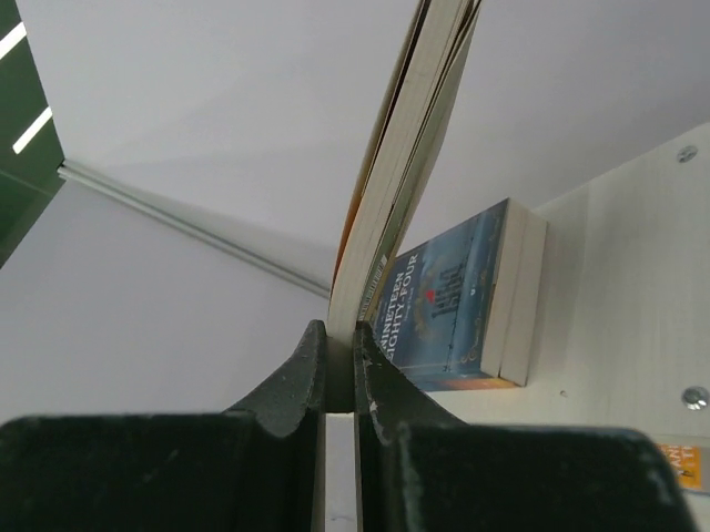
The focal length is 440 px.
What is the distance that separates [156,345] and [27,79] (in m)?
2.658

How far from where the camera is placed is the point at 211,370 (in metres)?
0.917

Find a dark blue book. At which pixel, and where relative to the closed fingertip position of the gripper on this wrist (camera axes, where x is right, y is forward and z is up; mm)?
[449, 309], offset (82, 208, -13)

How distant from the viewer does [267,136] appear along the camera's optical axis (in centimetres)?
63.3

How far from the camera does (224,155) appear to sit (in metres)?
0.704

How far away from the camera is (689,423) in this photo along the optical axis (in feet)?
0.683

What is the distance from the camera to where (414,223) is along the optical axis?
0.719 metres

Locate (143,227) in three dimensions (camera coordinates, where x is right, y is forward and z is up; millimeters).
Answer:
(-458, 937, 91)

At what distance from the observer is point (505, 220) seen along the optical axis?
0.342 metres

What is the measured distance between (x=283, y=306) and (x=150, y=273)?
0.296 metres

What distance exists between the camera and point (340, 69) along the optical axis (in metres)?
0.491

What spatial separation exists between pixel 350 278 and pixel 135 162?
824 mm

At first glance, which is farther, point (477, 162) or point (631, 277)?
point (477, 162)

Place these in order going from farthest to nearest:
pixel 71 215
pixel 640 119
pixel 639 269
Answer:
pixel 71 215, pixel 640 119, pixel 639 269

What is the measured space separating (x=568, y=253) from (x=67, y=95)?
76.5 centimetres

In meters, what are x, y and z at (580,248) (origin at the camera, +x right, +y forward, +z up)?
(0.168, 0.321, 0.016)

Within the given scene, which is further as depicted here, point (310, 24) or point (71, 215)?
point (71, 215)

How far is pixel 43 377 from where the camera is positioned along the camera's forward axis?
2.596ft

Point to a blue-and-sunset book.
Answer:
(404, 165)
